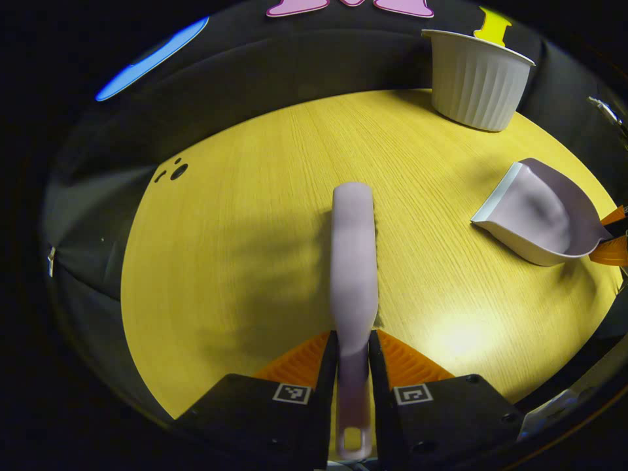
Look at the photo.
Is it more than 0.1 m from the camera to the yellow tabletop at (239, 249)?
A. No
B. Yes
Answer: B
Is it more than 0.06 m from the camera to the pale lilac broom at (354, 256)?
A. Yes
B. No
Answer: A
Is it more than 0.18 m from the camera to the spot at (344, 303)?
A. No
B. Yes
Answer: A
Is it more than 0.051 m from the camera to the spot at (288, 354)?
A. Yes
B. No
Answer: A
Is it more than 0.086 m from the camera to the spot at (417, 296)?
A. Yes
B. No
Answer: A
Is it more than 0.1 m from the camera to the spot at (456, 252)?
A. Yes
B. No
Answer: A
